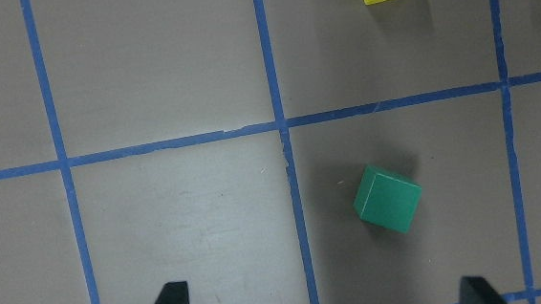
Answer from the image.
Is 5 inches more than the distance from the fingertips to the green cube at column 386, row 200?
no
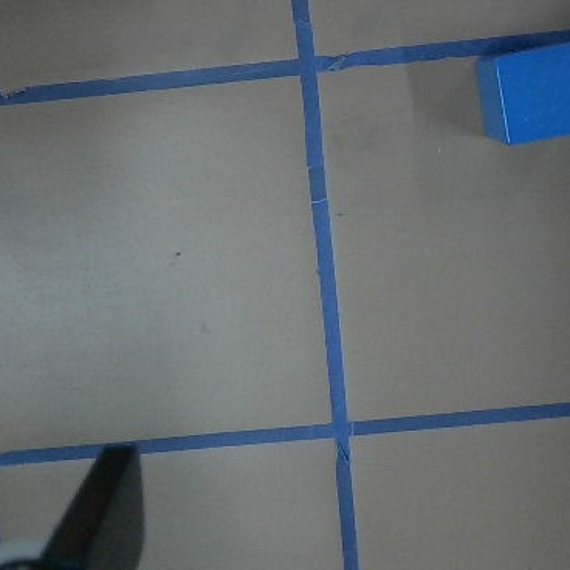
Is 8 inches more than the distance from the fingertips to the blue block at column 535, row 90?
no
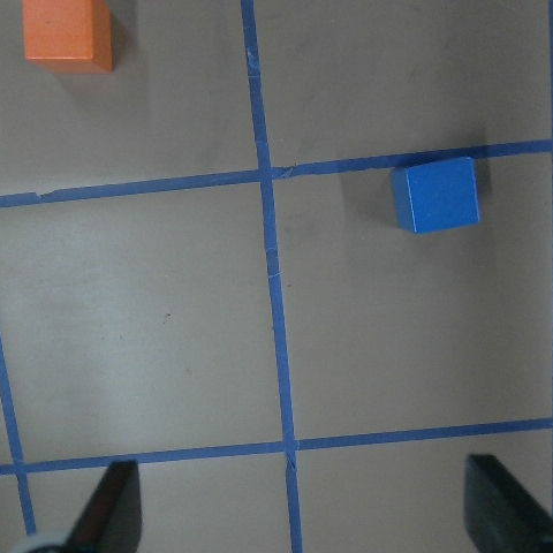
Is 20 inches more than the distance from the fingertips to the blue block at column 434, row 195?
yes
